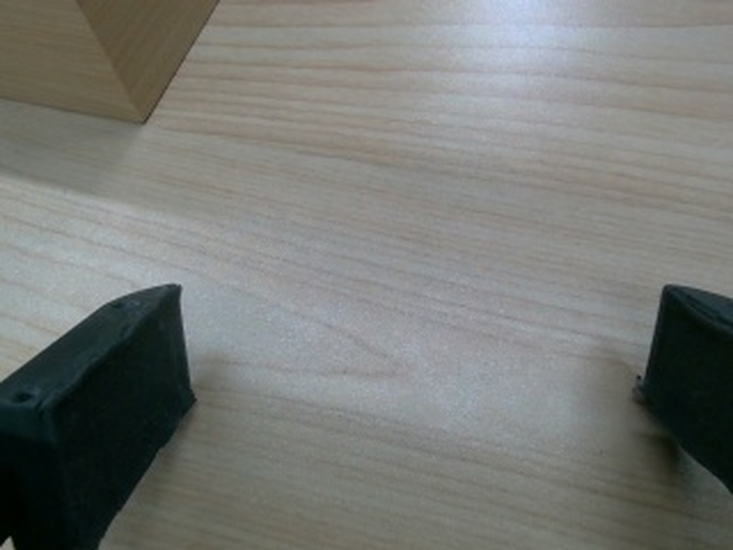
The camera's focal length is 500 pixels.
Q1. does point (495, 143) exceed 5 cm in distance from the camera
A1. yes

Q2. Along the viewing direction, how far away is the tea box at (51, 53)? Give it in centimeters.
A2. ~11.6 cm

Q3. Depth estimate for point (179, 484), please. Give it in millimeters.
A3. ~91 mm

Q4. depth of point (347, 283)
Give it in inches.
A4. ~4.3 in

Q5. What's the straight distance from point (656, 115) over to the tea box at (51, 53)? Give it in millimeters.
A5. ~151 mm

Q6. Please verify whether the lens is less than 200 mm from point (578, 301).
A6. yes

